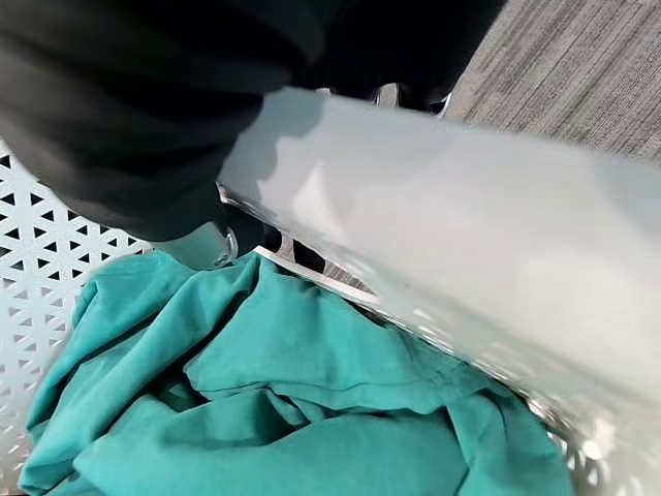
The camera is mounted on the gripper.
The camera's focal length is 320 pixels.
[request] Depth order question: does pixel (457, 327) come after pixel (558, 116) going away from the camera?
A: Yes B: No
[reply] B
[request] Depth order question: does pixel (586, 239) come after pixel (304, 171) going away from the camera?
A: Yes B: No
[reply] B
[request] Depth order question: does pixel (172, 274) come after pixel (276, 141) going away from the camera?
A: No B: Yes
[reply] B
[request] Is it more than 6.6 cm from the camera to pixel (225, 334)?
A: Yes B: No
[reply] A
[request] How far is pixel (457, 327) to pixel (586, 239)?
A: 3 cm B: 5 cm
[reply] A
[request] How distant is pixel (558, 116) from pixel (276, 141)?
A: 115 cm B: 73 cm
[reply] B
